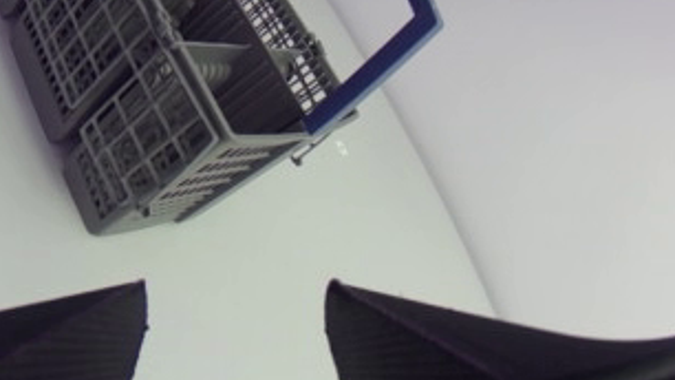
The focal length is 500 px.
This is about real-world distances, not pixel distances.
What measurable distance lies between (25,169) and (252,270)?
6.97 inches

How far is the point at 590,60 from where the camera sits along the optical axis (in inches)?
27.29

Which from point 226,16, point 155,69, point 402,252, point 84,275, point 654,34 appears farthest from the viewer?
point 654,34

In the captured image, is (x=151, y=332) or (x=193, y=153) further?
(x=151, y=332)

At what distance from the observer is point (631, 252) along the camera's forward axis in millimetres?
696

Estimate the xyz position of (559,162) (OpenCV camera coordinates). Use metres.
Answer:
(0.352, -0.038, 0.737)

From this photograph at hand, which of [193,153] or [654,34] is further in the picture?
[654,34]

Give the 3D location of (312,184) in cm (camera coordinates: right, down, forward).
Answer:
(-2.4, -0.5, 48.7)

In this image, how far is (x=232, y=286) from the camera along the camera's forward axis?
334 mm

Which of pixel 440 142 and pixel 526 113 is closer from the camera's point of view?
pixel 526 113

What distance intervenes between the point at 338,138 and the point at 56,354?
0.53 meters

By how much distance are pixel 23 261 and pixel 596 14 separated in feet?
2.60

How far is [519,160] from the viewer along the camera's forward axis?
763 millimetres

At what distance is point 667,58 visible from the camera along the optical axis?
63.6 centimetres

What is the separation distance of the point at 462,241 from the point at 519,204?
11.4cm

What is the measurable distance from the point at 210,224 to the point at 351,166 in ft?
0.87

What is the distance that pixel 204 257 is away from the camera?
12.74 inches

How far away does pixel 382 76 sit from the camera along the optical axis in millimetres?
240

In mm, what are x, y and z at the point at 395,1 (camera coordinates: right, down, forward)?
(109, -319, 816)

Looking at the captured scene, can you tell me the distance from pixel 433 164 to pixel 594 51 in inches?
12.83

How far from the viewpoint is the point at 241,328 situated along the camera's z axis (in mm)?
322

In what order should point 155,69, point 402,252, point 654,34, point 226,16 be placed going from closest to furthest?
point 155,69 < point 226,16 < point 402,252 < point 654,34

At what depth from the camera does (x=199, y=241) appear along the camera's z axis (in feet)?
1.07
